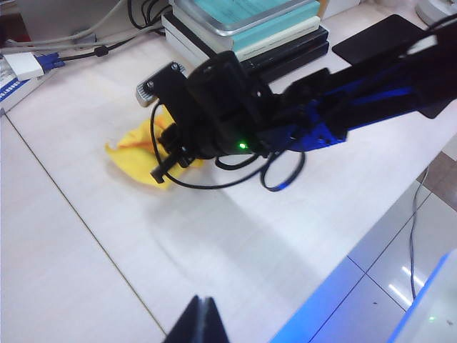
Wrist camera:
[request] From the camera, how far is the yellow cloth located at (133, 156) in centimetres? Roughly is fine.
[reply] 47 centimeters
[request] Lateral offset, tool tip to the yellow cloth in centimetres? Roughly is fine.
[reply] 14 centimeters left
